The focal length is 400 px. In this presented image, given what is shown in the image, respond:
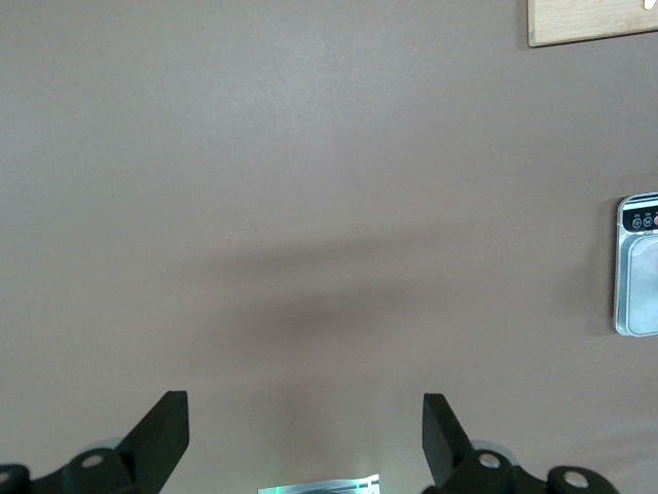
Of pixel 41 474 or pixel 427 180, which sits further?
pixel 41 474

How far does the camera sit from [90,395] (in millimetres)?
586

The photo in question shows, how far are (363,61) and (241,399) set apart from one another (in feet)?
1.65

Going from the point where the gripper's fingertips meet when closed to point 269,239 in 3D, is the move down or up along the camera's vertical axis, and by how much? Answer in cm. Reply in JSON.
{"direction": "up", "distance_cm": 7.9}

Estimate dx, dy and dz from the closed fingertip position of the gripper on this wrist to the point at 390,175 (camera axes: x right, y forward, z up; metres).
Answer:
(0.086, 0.358, 0.162)

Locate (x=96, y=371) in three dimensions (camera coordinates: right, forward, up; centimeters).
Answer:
(-34.5, 57.7, -17.4)

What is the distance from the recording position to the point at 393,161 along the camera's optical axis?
1.701 feet

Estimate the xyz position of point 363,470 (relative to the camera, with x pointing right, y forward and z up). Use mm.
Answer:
(50, 637, -353)

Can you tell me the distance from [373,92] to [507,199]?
0.23 m

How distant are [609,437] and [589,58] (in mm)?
575

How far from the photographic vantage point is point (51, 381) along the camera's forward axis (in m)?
0.58

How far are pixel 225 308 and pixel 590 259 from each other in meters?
0.52

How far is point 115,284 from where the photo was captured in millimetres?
546

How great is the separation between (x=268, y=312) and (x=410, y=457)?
333 millimetres

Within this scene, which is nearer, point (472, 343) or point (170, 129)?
point (170, 129)

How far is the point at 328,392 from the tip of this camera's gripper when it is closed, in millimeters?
460

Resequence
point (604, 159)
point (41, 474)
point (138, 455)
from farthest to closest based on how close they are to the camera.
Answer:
point (41, 474), point (604, 159), point (138, 455)

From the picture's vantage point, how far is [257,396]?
597 mm

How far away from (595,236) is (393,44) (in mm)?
381

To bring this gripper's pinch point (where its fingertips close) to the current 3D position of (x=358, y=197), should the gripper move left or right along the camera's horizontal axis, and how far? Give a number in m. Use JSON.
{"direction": "right", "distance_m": 0.045}

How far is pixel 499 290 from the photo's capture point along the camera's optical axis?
1.863ft

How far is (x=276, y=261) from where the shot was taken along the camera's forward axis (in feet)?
1.79

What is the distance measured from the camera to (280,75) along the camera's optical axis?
0.49 m

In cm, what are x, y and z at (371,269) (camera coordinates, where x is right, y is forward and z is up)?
(5.5, 55.3, -2.4)

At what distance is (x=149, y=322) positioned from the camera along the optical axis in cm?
56.1

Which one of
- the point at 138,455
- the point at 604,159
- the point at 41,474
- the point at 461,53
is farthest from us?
the point at 41,474

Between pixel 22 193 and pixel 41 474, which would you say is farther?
pixel 41 474
